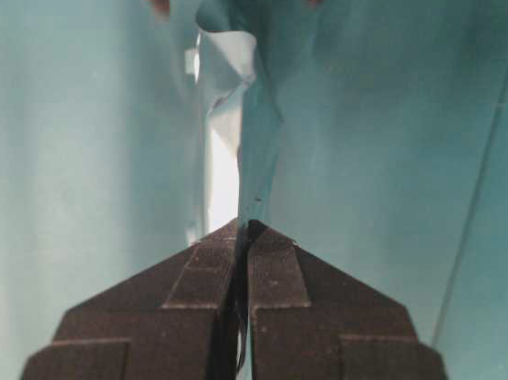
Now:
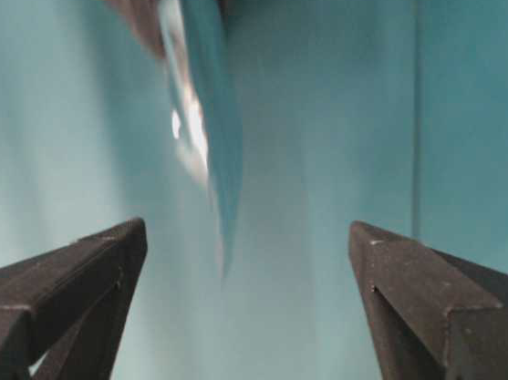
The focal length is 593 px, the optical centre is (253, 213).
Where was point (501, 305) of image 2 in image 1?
on the gripper
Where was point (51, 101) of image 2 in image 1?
[66, 147]
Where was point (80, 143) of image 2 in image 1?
[91, 195]
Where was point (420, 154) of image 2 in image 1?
[459, 258]
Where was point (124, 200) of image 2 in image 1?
[129, 260]
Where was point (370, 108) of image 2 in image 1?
[419, 206]
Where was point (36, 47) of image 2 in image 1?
[59, 87]
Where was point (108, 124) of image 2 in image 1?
[126, 180]
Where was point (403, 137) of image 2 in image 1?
[446, 239]
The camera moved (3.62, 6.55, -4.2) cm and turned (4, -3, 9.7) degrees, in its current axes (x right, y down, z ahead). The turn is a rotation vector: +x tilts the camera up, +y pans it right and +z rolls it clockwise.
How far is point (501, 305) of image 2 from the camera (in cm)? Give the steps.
In image 1: it moves with the camera, so can't triangulate
Depth ≈ 9.0 cm
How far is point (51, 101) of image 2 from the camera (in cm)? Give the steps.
In image 1: (66, 147)
Lens distortion: small
Without the rotation = (66, 147) rotated by (-4, 3, -9.7) degrees = (95, 218)
Disparity in y = 218 − 101 = 117 px
Pixels from centre = 218 − 213 = 5 px
Depth = (focal length × move down − pixels from centre × move ahead) / disparity = (593 × 6.55 − 5 × (-4.2)) / 117 = (3884.15 − (-21)) / 117 = 3905.15 / 117 = 33.4 cm
